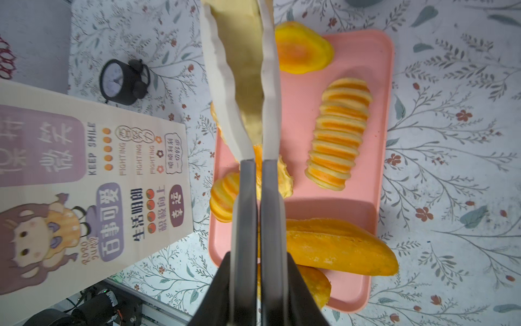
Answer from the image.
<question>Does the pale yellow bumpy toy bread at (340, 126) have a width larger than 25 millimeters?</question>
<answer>Yes.</answer>
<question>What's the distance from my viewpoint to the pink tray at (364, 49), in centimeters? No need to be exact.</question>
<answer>Looks like 27 centimeters.</answer>
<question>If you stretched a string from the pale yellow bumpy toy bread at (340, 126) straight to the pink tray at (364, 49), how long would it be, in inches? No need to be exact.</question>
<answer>Just about 5 inches.</answer>
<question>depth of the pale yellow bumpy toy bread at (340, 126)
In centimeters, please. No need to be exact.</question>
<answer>24 centimeters or so.</answer>
